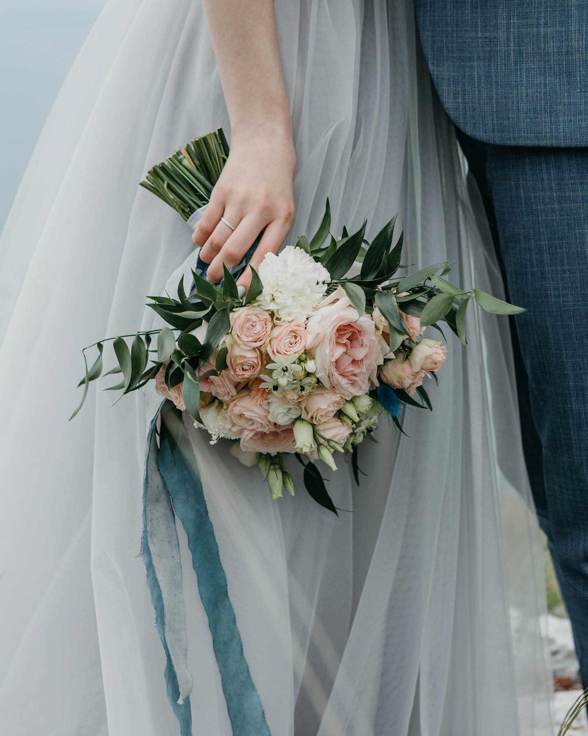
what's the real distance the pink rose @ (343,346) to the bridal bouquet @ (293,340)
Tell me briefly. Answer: Around 4.7 cm.
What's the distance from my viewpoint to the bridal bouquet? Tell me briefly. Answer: I'd say 86.5 cm.
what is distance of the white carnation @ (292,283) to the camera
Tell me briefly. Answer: Depth: 88.1 cm.
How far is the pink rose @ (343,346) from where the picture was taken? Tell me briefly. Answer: Its depth is about 86.7 cm.
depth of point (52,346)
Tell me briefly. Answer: Estimated at 99.4 cm.
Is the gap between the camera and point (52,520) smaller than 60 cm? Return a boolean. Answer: False
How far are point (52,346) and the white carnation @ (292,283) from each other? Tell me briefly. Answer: Roughly 28.5 cm in a straight line.
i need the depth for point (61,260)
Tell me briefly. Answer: It's about 101.4 cm away.
